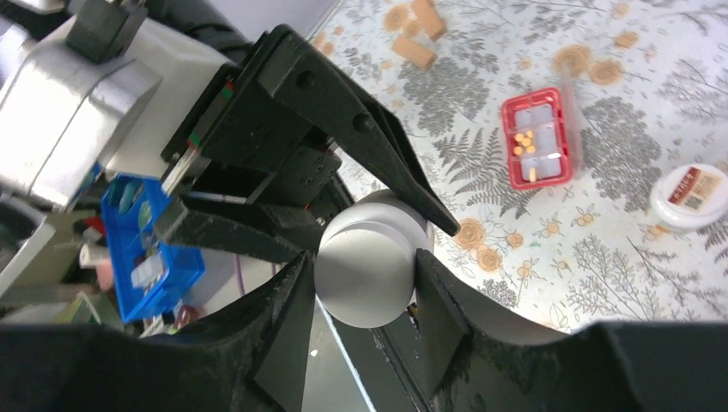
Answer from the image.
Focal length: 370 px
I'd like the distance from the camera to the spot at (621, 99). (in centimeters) 40.1 cm
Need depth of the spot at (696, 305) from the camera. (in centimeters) 34.4 cm
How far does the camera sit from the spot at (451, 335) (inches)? 3.3 in
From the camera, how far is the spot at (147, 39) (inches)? 4.6 in
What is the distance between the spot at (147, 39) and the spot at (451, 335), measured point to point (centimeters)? 12.6 cm
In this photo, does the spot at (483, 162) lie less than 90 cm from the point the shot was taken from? Yes
